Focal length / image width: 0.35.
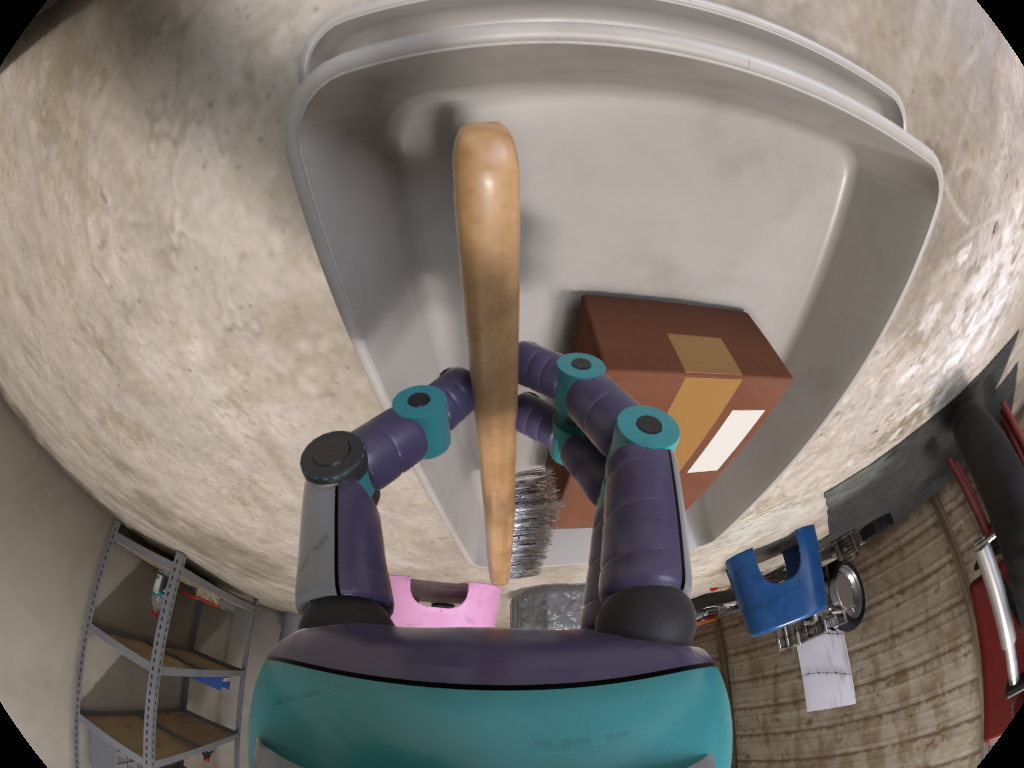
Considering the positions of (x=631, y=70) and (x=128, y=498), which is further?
(x=128, y=498)

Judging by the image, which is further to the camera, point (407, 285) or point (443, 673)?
point (407, 285)

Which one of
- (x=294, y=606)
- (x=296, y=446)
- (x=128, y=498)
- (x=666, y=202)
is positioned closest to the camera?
(x=666, y=202)

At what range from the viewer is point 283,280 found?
0.592 ft

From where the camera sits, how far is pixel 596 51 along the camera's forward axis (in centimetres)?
6.9

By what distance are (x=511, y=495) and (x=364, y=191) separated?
136 millimetres

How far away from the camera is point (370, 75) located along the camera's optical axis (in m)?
0.073

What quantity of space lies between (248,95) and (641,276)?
226 millimetres

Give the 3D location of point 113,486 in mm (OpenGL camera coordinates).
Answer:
(-1051, -270, -509)

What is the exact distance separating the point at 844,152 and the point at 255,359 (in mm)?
405

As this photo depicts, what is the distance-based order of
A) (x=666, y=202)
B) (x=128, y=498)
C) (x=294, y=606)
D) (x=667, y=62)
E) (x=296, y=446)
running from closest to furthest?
1. (x=667, y=62)
2. (x=666, y=202)
3. (x=296, y=446)
4. (x=128, y=498)
5. (x=294, y=606)

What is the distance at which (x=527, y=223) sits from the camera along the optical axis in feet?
0.526

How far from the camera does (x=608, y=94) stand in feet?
0.374

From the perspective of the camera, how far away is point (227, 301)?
0.186m

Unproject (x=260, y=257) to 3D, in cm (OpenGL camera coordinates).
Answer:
(-14.7, 7.4, -16.8)

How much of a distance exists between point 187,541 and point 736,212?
1414 millimetres

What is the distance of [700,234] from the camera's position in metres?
0.160

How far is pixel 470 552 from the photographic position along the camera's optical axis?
1.085 ft

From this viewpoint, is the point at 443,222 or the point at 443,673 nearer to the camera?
the point at 443,673

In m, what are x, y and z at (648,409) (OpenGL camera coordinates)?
(0.032, -0.006, -0.080)

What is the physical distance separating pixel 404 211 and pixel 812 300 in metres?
0.252

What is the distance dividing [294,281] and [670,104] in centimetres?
21.7

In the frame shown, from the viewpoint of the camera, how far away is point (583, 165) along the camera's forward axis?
0.139 meters
